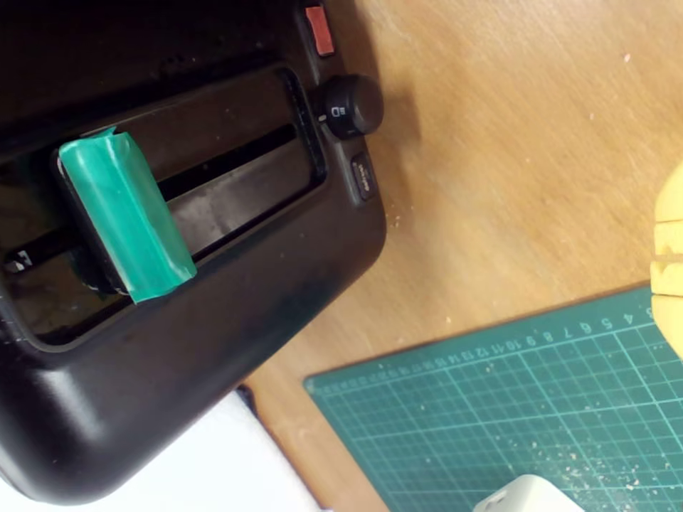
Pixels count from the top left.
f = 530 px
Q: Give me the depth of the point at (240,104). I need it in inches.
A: 10.6 in
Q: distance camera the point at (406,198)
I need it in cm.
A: 38.9 cm
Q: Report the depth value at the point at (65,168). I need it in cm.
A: 19.3 cm
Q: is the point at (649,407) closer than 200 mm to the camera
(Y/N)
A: N
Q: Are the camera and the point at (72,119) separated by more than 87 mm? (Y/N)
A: Y
